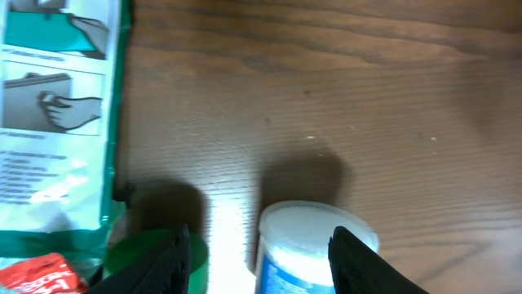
(1) Looking at this image, if the gripper moves 200 mm forward, will the fingertips travel beyond the green packet @ (64, 36)? Write 1 for yes and 0 for no.
Solution: 1
(2) Keeping the camera still, which direction would the red sachet @ (44, 274) have to move to be centred left-to-right in the image? Answer left or right.
Solution: right
(3) In this frame, does nudging the green packet @ (64, 36) right put more distance between it and the gripper? Write 1 for yes and 0 for no.
Solution: 0
